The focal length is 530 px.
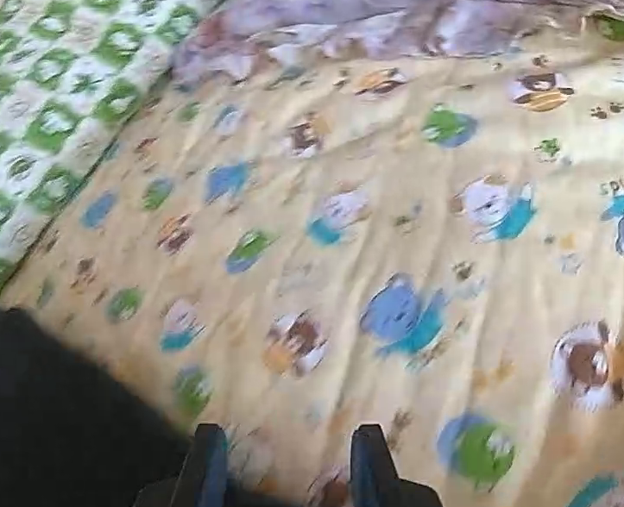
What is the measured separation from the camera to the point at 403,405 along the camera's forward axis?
0.18m

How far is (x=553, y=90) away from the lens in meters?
0.22

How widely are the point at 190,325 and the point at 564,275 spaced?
0.17 meters

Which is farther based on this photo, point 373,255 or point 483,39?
point 483,39

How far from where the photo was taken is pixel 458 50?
0.26 meters

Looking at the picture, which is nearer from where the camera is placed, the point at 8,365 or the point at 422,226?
the point at 422,226

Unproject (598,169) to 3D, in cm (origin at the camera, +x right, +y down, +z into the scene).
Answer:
(11.8, -3.7, 19.6)

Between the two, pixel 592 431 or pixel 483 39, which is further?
pixel 483 39

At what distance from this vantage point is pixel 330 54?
0.32m

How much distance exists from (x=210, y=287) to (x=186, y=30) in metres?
0.29

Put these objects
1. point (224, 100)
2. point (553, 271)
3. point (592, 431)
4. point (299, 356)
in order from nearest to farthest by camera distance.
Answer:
point (592, 431) → point (553, 271) → point (299, 356) → point (224, 100)

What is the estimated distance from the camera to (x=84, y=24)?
0.42 meters

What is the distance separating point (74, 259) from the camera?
360 millimetres

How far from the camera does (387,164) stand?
24.9 cm

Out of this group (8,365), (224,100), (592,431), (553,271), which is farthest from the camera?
(224,100)

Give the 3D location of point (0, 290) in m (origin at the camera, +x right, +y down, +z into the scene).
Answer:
(-0.269, 0.027, 0.404)

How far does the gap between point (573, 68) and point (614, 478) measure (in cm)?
18.1

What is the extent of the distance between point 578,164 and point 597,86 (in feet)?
0.15

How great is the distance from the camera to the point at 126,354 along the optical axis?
272 millimetres

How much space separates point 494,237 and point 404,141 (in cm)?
7.4

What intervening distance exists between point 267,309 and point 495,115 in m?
0.14

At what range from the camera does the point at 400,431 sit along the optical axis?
0.18m

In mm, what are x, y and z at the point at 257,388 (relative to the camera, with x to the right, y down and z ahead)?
(-22, 56, 216)
